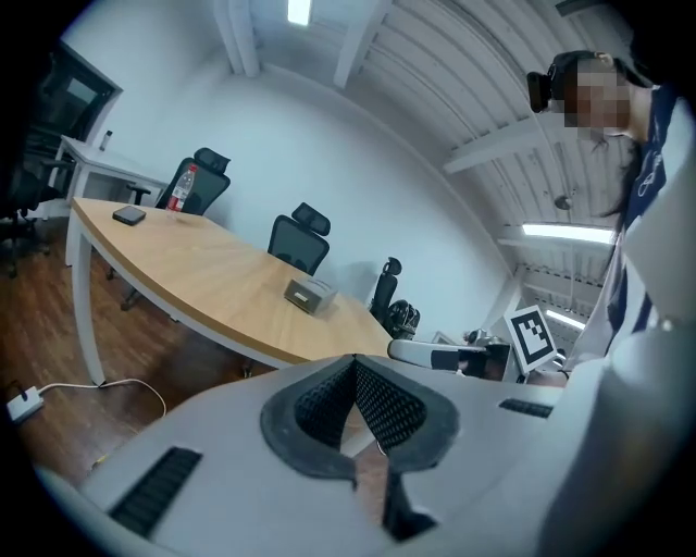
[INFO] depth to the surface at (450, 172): 1.81 meters
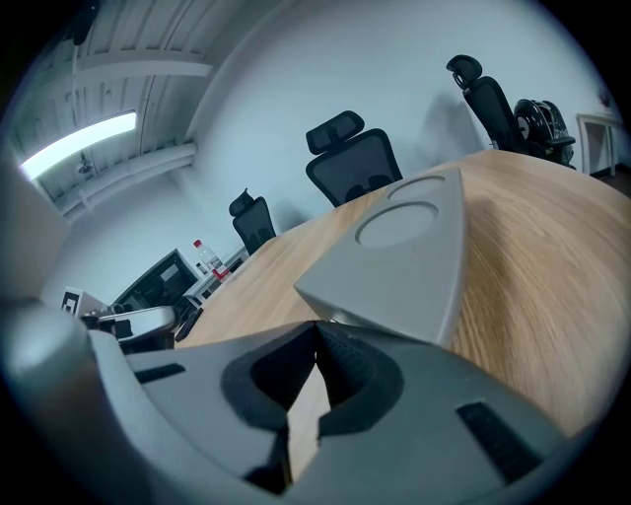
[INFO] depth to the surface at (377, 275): 0.09 meters
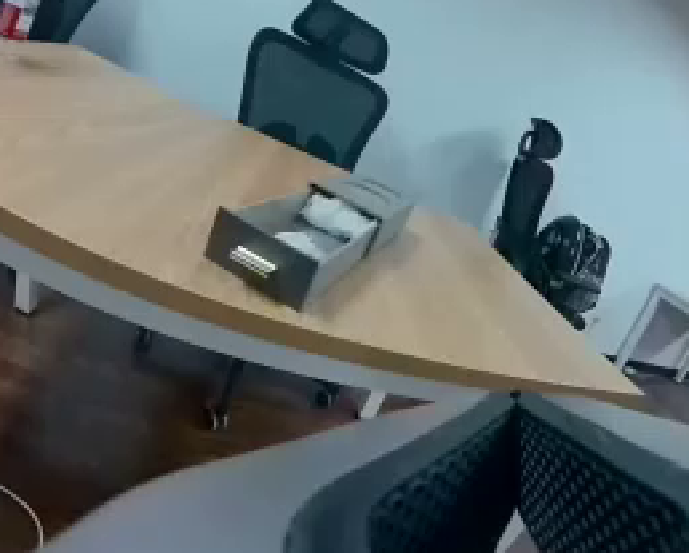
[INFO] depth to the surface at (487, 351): 0.47 meters
